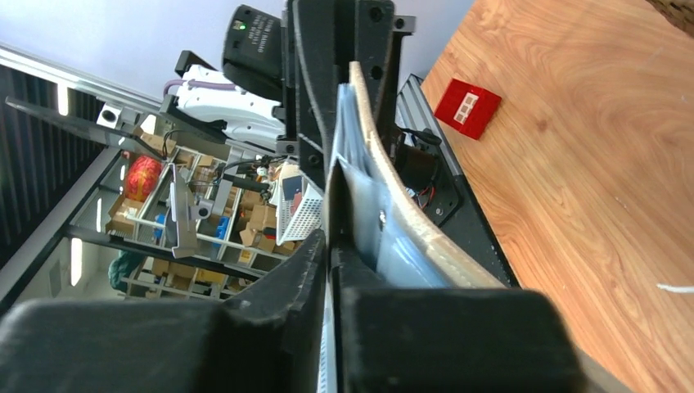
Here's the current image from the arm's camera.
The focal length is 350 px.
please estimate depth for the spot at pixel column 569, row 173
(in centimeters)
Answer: It's roughly 34 centimeters from the lens.
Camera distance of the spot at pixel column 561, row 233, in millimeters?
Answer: Approximately 327 millimeters.
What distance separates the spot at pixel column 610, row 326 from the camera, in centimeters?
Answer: Looks like 27 centimeters.
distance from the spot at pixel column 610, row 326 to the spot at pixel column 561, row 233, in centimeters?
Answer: Straight line: 9 centimeters.
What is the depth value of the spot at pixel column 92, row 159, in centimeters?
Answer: Somewhere near 442 centimeters.
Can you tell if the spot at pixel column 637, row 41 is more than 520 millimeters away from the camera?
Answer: Nope
